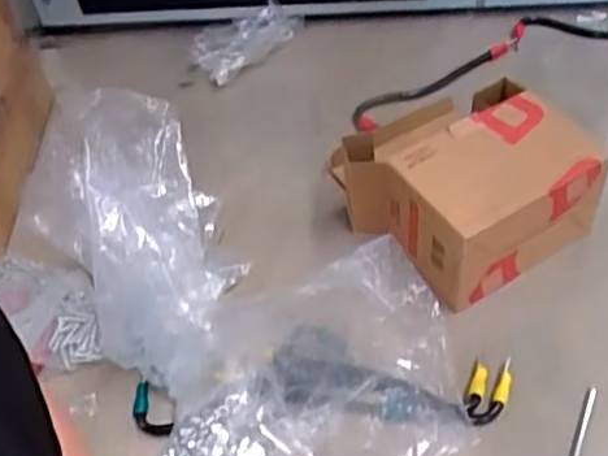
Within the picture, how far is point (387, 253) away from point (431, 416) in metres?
0.158

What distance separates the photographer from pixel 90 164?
60.1 cm

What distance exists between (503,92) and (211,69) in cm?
40.6

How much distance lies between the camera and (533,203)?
0.659m

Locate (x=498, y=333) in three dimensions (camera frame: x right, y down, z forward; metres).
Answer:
(0.179, 0.097, 0.694)

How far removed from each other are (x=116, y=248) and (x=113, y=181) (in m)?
0.057

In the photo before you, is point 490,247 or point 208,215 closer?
point 490,247

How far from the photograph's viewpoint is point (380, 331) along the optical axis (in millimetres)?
537

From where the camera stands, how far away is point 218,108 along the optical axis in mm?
984

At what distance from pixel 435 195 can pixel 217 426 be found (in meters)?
0.271

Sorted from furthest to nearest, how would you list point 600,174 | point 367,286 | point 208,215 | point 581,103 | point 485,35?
point 485,35, point 581,103, point 208,215, point 600,174, point 367,286

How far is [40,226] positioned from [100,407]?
0.175 metres

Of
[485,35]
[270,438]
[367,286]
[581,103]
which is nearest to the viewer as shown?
[367,286]

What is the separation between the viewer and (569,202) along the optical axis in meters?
0.693

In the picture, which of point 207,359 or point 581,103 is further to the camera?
point 581,103

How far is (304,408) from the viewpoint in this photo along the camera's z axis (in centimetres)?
63.8

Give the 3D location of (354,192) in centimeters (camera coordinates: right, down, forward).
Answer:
(5.0, -3.5, 75.3)

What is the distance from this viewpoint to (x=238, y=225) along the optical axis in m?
0.816

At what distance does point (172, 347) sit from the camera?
2.201 ft

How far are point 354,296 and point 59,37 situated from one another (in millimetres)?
734

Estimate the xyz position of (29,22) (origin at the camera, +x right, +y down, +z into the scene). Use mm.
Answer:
(-387, -290, 1102)

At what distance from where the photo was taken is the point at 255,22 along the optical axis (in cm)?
99.4

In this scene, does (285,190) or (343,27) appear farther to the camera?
(343,27)
